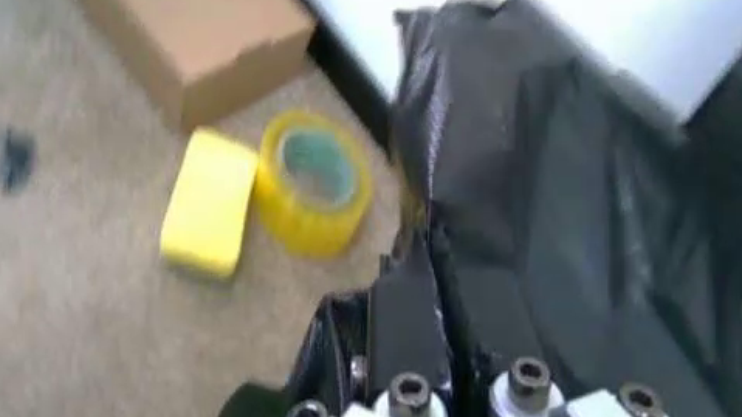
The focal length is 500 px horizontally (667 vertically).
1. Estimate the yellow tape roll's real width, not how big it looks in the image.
It's about 11.9 cm across.
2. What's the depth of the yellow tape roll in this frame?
Around 56.3 cm.
